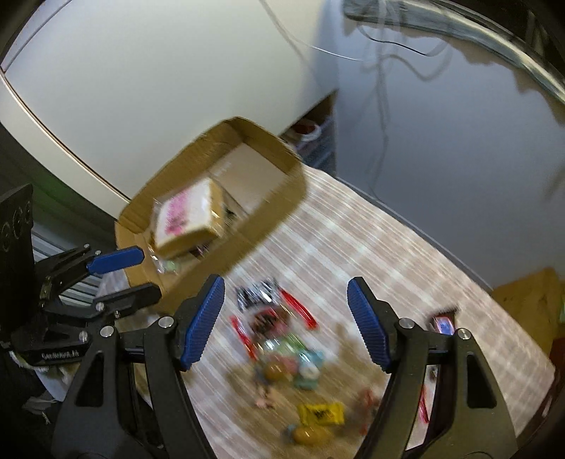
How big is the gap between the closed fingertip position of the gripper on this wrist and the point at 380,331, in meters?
0.069

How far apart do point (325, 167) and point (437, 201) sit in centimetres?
47.0

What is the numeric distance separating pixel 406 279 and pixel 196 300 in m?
0.216

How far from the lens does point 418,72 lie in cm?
34.3

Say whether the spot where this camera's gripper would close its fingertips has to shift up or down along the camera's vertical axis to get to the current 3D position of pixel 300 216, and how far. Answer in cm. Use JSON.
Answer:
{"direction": "up", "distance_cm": 4.5}

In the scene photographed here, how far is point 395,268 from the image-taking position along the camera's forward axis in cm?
21.9

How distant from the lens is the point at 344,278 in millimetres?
228

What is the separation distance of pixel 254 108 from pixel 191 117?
14.8cm

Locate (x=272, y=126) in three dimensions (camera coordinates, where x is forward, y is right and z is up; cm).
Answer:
(48.9, -2.8, 23.5)

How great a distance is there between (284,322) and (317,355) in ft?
0.179

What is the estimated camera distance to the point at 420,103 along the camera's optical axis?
409 mm

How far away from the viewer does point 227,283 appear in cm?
25.5

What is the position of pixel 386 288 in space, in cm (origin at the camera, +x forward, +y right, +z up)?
(21.2, 11.3, -7.2)

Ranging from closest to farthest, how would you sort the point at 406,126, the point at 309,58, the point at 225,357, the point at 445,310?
the point at 445,310 → the point at 225,357 → the point at 309,58 → the point at 406,126

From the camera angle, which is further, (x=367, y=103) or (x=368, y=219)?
(x=367, y=103)

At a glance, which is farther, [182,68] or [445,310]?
[182,68]

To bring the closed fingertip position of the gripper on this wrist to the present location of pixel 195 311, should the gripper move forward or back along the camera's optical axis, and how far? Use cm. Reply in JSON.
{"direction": "back", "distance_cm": 4.8}

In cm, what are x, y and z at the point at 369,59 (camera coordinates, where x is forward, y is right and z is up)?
(40.8, 22.1, 42.3)

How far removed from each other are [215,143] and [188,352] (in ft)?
1.037

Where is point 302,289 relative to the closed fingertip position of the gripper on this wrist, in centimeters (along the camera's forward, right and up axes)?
(10.4, 1.9, -3.7)

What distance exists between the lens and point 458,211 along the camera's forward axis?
55.1 centimetres

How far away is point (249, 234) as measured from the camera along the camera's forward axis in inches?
9.56

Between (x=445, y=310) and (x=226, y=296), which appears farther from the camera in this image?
(x=226, y=296)

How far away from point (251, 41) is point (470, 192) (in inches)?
26.84

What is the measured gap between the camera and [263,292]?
23.4 centimetres

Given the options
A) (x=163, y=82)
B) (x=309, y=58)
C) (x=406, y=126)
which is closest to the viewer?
(x=163, y=82)

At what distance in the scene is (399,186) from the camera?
2.346 ft
